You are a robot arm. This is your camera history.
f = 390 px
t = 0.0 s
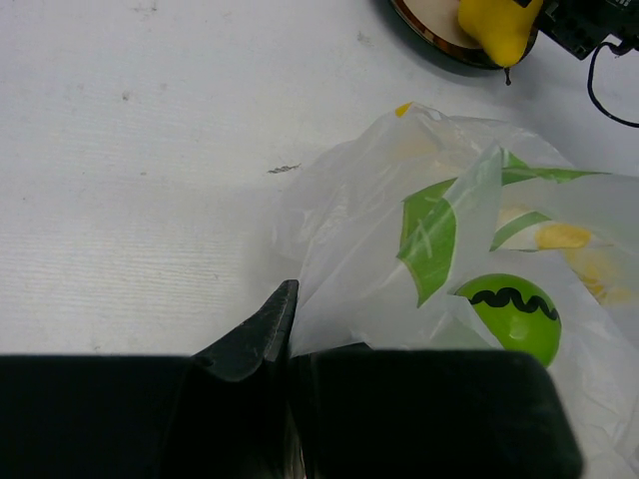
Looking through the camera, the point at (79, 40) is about 0.288 m away.
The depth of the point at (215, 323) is 0.273 m.
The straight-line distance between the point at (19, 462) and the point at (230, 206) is 0.275 m.
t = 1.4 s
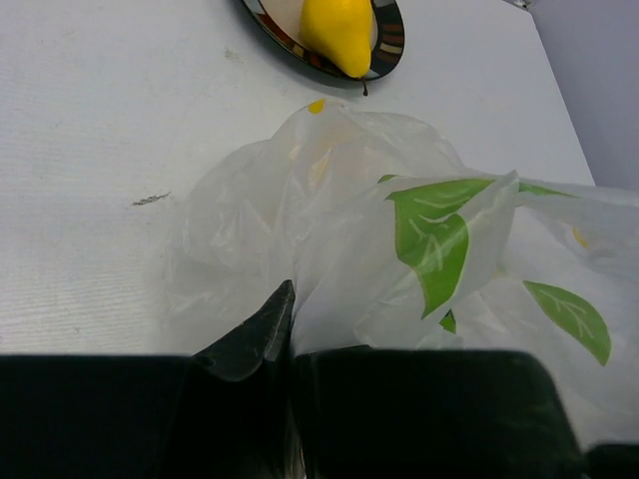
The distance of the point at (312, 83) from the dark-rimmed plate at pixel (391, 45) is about 0.131 m.
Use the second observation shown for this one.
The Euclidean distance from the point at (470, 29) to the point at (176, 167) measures 0.538 m.
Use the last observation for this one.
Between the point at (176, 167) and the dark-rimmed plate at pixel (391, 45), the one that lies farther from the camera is the dark-rimmed plate at pixel (391, 45).
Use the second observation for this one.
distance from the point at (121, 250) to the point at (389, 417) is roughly 0.278 m
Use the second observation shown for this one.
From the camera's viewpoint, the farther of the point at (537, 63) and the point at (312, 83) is the point at (537, 63).
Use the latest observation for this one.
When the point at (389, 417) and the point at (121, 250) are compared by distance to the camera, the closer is the point at (389, 417).
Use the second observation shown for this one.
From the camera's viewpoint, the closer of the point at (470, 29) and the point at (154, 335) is the point at (154, 335).
